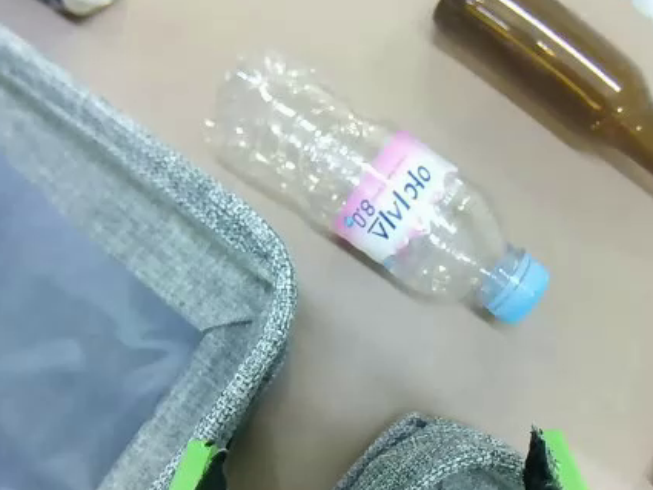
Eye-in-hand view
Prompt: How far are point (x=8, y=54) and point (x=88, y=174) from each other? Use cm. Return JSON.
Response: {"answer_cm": 7.1}

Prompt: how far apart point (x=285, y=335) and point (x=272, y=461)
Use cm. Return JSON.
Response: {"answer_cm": 11.0}

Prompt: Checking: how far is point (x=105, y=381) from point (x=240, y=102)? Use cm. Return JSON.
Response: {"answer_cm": 15.5}

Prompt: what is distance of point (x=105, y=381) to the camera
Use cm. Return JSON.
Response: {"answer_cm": 23.9}

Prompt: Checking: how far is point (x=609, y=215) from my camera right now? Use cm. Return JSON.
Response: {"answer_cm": 29.0}

